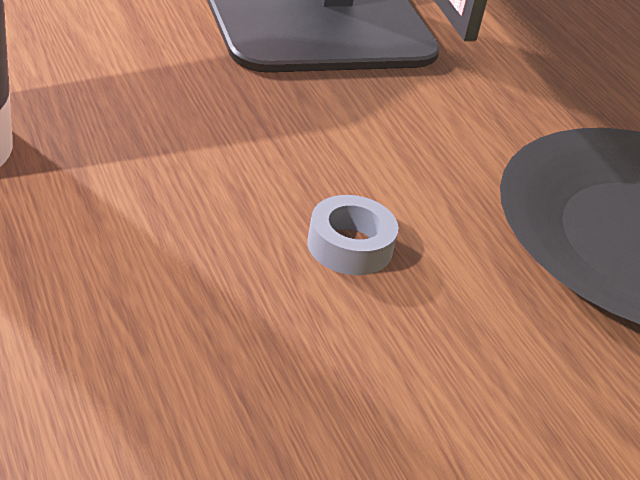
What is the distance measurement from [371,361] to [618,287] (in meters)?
0.172

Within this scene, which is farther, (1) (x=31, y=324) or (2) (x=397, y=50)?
(2) (x=397, y=50)

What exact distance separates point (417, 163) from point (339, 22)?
0.176 metres

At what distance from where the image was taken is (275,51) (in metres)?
0.776

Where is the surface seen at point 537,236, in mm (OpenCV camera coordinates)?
(135, -2, 641)

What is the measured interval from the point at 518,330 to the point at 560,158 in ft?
0.554

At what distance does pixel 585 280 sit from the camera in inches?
24.27

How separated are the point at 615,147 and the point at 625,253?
10.7 cm

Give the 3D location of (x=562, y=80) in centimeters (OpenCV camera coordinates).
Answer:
(19.3, -12.7, 82.4)

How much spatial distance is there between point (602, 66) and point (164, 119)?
373mm

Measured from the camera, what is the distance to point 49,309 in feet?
1.821

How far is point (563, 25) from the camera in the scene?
89.8 cm

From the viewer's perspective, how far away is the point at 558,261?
625 mm

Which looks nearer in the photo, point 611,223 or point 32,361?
point 32,361

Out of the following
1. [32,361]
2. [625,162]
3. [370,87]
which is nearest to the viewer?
[32,361]

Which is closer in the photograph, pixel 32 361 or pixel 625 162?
pixel 32 361

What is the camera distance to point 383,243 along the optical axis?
0.607m

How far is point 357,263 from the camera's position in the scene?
605 millimetres

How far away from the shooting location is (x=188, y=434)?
0.504m

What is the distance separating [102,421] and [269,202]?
0.201 m

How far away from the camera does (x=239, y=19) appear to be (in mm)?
806

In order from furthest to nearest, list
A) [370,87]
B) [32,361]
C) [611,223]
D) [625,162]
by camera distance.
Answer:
[370,87]
[625,162]
[611,223]
[32,361]

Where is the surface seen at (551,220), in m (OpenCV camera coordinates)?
(0.149, -0.013, 0.666)
